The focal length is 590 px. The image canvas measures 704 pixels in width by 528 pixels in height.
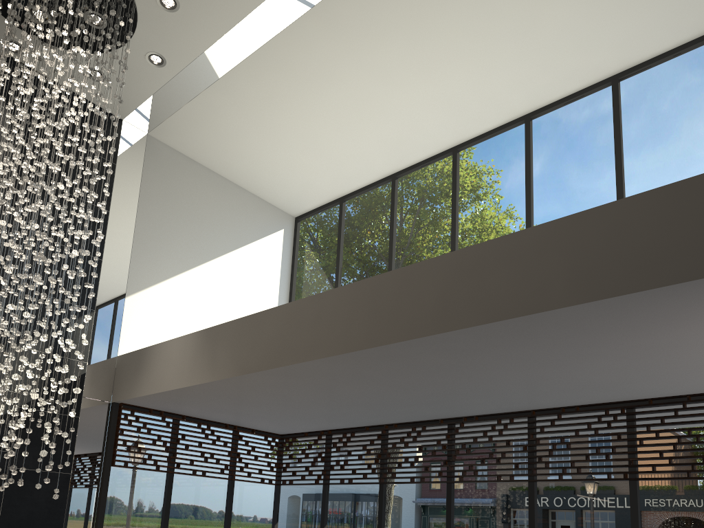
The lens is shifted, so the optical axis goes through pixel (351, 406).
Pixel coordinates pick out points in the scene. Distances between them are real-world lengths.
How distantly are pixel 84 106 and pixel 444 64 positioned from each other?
3.73m

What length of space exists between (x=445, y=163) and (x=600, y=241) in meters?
4.31

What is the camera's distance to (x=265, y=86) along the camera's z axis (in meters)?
5.93

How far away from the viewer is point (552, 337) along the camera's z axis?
3446mm

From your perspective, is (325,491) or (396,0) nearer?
(396,0)

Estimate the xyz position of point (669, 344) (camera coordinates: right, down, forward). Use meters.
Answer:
(1.86, -0.36, 3.47)

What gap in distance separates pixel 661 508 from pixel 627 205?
2.73 meters

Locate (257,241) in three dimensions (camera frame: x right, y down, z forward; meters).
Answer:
(-1.25, -2.18, 7.85)

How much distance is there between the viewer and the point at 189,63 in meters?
5.69

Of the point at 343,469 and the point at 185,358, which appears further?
the point at 343,469

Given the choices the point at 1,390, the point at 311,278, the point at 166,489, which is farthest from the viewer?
the point at 311,278

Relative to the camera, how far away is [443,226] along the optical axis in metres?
6.62

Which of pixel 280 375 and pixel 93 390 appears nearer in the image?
pixel 280 375

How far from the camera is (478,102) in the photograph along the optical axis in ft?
19.7

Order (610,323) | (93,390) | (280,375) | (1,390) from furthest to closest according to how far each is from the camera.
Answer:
(93,390)
(280,375)
(1,390)
(610,323)

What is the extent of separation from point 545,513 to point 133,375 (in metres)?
4.14

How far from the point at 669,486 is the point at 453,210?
365cm

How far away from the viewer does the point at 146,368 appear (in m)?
5.76

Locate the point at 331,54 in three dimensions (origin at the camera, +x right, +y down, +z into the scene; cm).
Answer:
(-19, -326, 549)

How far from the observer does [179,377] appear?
210 inches

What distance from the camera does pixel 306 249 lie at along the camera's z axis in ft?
26.8

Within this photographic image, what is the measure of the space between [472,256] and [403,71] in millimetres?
3217

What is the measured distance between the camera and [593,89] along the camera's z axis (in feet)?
18.6
